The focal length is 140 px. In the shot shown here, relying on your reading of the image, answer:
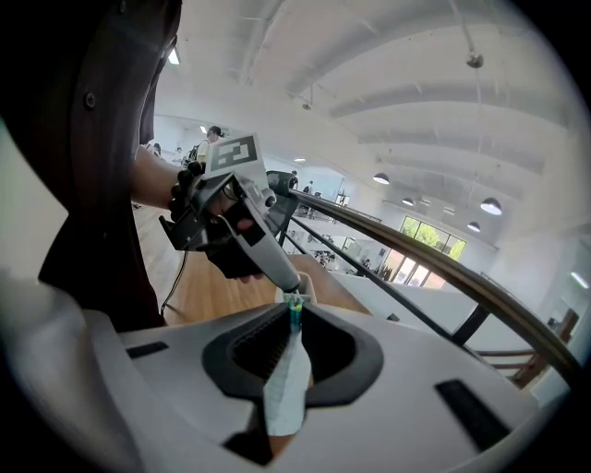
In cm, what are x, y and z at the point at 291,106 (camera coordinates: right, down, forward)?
(-9.2, -360.5, 320.1)

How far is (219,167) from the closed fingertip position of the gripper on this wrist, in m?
0.144

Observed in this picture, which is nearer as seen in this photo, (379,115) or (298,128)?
(379,115)

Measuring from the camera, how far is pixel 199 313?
0.262 m

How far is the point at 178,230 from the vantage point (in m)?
0.139

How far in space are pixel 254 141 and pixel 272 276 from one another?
154mm

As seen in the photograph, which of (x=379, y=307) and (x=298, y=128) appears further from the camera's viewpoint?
(x=298, y=128)

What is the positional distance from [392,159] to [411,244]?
568.5 centimetres

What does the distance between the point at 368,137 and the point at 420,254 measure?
207.79 inches

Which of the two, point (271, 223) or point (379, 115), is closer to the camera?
point (271, 223)

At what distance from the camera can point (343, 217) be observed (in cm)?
74.6

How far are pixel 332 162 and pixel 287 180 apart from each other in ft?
15.135

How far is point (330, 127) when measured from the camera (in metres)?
3.867

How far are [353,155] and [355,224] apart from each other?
5.284m

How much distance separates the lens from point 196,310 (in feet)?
0.871

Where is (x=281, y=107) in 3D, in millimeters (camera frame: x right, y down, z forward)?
(-380, -3541, 3171)

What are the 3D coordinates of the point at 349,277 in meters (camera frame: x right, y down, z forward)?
(0.943, 0.783, 2.235)

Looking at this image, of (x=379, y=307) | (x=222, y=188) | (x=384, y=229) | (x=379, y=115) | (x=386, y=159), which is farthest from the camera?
(x=386, y=159)

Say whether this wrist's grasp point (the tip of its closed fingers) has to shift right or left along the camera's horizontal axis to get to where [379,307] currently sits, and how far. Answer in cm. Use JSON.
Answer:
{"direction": "right", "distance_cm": 130.0}

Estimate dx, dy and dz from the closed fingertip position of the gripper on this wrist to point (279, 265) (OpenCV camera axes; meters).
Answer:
(-0.007, -0.021, 0.022)

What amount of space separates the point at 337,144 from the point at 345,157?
61.9 cm

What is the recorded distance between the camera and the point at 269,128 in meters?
3.632

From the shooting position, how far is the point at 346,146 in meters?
4.400

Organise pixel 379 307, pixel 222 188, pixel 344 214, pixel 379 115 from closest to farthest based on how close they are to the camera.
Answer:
1. pixel 222 188
2. pixel 344 214
3. pixel 379 307
4. pixel 379 115

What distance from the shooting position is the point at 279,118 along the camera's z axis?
3.433 meters

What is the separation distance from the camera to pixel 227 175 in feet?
0.413

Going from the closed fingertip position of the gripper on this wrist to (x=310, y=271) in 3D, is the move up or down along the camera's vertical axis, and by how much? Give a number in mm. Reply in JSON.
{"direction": "down", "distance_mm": 123}
